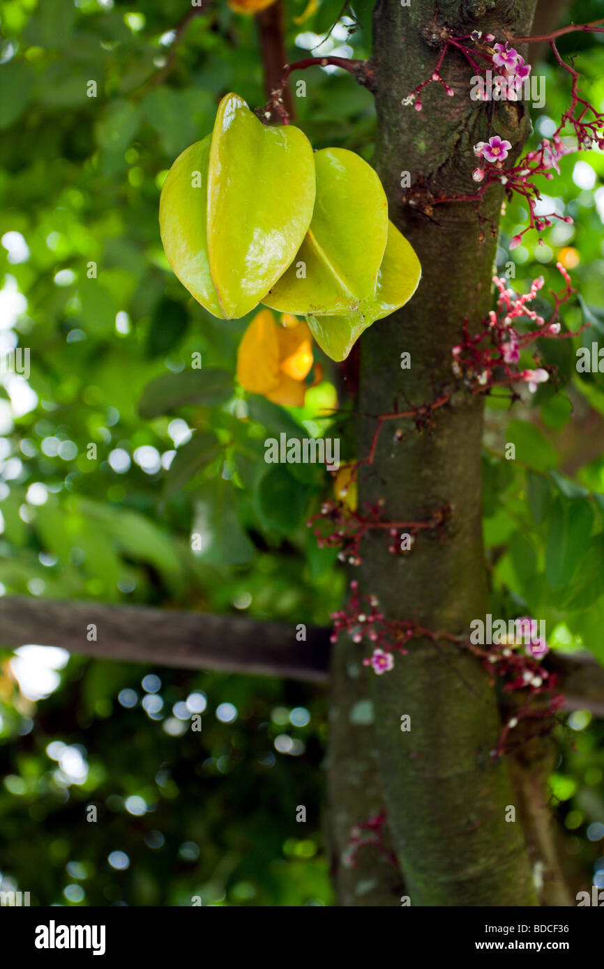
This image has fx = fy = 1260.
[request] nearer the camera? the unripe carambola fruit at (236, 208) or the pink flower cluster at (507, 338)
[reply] The unripe carambola fruit is nearer the lens.
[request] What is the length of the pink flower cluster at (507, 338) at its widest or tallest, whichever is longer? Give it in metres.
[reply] About 0.075 m.
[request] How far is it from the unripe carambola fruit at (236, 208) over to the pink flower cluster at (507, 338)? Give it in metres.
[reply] Straight line: 0.186 m.
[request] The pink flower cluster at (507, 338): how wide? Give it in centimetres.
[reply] Approximately 4.2 cm.
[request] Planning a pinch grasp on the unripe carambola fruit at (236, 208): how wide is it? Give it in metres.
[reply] Around 0.062 m across.
